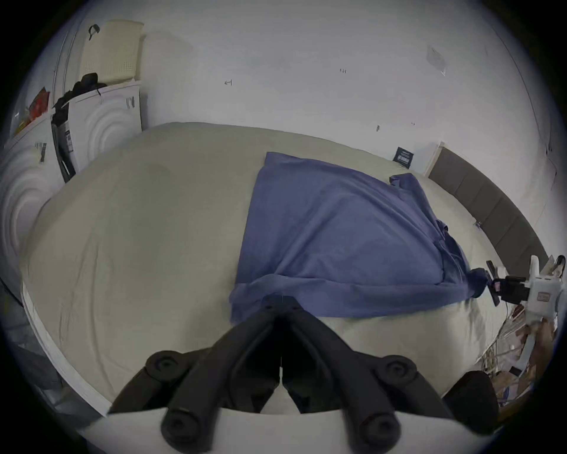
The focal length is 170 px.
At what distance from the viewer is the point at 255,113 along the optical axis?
2.786 ft

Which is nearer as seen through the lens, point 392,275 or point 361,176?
point 392,275

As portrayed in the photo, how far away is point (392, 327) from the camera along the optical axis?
0.175 metres

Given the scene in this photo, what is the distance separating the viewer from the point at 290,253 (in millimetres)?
233

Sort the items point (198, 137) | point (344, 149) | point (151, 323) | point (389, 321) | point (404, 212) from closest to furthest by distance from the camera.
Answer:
point (151, 323) → point (389, 321) → point (404, 212) → point (198, 137) → point (344, 149)

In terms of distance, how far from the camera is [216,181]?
0.340 m

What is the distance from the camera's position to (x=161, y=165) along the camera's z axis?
0.360m

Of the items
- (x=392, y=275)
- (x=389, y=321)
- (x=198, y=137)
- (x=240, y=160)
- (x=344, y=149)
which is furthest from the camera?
(x=344, y=149)

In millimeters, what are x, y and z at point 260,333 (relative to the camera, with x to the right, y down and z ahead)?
(-11, 51, 70)

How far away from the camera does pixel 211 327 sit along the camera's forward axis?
0.483 feet

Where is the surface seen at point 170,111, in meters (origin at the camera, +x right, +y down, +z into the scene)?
(-0.760, -0.777, 0.774)

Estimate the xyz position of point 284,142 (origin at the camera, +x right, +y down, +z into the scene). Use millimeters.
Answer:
(4, -372, 668)

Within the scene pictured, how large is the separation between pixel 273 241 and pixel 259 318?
0.550ft

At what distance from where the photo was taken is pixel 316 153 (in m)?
0.617

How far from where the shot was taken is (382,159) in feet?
2.919

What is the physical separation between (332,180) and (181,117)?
3.574 ft

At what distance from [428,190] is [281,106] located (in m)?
0.957

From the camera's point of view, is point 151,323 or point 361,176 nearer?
point 151,323

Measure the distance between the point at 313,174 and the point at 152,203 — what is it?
1.211ft

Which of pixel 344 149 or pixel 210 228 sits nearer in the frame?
pixel 210 228

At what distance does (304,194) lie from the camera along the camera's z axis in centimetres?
34.4

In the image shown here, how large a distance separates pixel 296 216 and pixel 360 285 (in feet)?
0.510

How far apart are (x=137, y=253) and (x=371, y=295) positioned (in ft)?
1.097
